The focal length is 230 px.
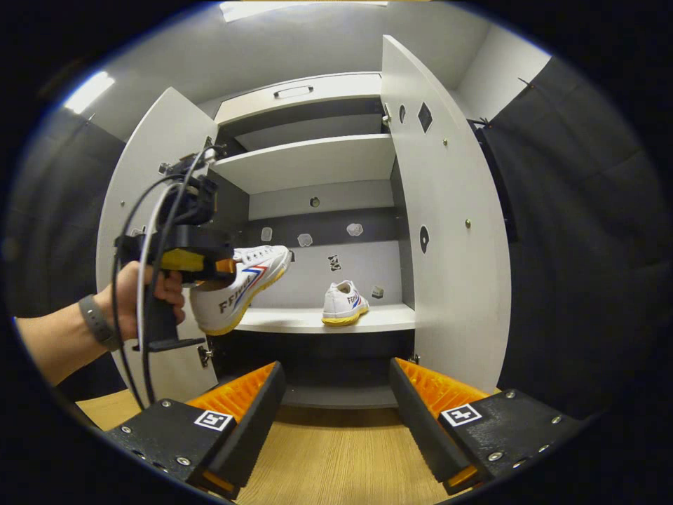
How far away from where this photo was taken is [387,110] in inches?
16.90

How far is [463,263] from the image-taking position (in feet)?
0.64

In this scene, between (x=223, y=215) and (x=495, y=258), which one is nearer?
(x=495, y=258)

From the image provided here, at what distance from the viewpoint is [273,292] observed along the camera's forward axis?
0.70 meters

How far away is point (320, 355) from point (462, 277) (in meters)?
0.57

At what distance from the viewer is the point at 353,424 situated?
39.2 centimetres

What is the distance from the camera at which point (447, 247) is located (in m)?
0.23

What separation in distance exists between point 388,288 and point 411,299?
0.15 metres

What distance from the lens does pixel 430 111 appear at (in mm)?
201

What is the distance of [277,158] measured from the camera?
1.744 feet

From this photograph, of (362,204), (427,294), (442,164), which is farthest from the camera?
(362,204)

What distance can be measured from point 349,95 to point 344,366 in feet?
2.77

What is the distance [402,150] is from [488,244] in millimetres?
321

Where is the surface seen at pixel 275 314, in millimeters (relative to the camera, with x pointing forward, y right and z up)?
(549, -158, -183)

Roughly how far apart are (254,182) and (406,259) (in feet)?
1.76

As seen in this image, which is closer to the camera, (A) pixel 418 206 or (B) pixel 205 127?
(A) pixel 418 206

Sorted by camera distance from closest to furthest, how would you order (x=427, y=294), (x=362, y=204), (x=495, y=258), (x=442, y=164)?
(x=495, y=258) → (x=442, y=164) → (x=427, y=294) → (x=362, y=204)

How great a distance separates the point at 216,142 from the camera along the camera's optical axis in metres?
0.50

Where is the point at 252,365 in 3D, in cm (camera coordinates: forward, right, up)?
(54.3, -24.6, -37.1)

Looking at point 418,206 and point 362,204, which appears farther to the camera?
point 362,204

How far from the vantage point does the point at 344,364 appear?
566 millimetres

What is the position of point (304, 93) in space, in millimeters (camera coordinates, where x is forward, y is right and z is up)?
(477, -87, 512)

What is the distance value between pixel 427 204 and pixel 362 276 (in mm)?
423
